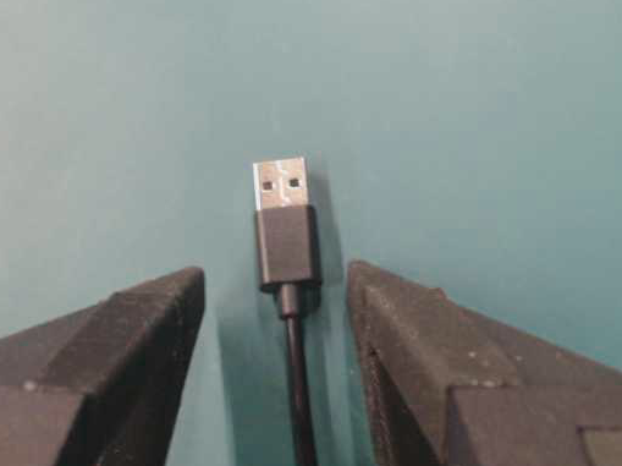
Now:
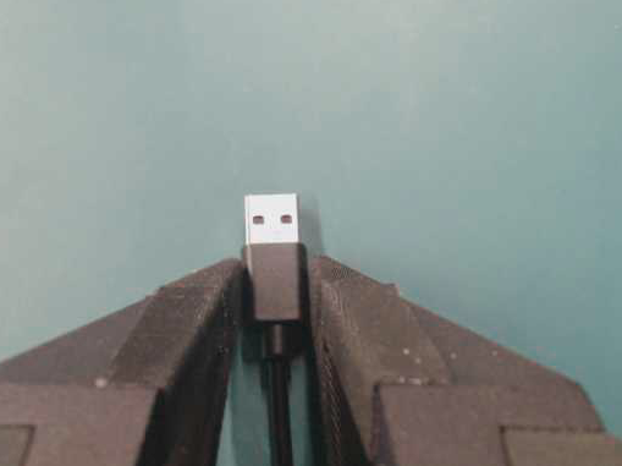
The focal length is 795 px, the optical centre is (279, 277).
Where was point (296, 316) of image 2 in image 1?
moved
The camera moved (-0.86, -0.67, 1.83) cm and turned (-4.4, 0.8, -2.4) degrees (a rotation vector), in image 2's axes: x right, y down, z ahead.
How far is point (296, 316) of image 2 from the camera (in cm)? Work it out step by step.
Same point in image 1: it moved, so can't triangulate
Depth ≈ 16.2 cm
